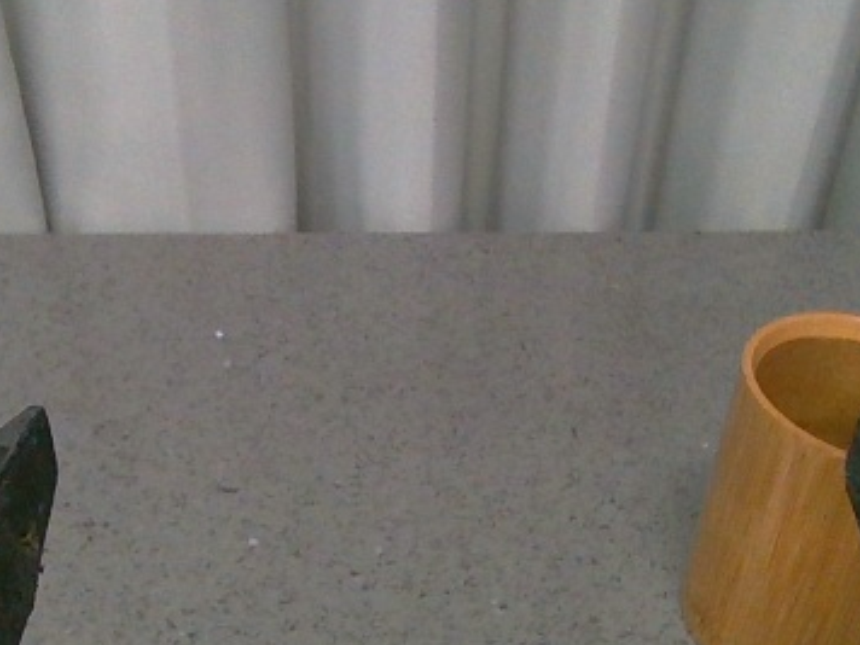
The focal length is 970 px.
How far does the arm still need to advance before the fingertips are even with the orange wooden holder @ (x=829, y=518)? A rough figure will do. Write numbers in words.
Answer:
Fifteen centimetres
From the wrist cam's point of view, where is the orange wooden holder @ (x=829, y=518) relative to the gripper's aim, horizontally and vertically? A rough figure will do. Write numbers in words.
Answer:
Fifteen centimetres right and seventeen centimetres down
